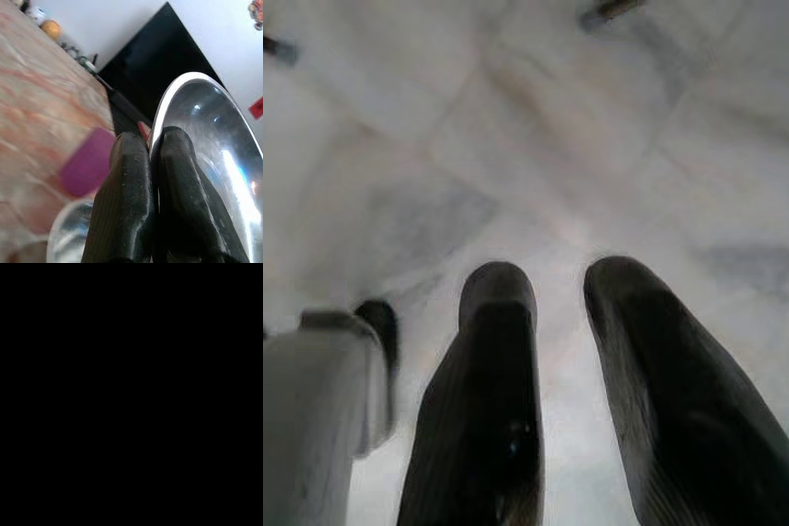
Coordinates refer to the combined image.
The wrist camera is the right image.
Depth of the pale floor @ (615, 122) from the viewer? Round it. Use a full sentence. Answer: The distance between the lens and the pale floor @ (615, 122) is 65 cm.
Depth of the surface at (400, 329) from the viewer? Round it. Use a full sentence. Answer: The distance between the lens and the surface at (400, 329) is 62 cm.
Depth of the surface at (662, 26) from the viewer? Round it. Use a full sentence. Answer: The distance between the lens and the surface at (662, 26) is 65 cm.
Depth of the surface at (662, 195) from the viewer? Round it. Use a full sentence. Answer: The distance between the lens and the surface at (662, 195) is 66 cm.
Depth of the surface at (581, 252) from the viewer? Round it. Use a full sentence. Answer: The distance between the lens and the surface at (581, 252) is 65 cm.
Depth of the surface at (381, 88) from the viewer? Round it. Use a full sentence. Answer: The distance between the lens and the surface at (381, 88) is 61 cm.
